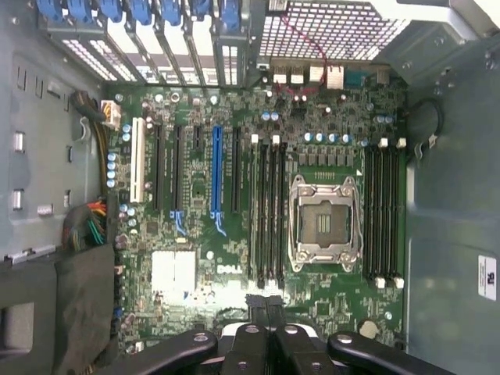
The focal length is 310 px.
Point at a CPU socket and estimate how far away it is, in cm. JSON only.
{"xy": [325, 232], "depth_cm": 33.1}
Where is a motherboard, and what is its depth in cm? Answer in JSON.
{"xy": [261, 191], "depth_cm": 32.9}
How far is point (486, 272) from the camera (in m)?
0.229
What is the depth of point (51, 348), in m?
0.206
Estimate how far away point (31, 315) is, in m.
0.194
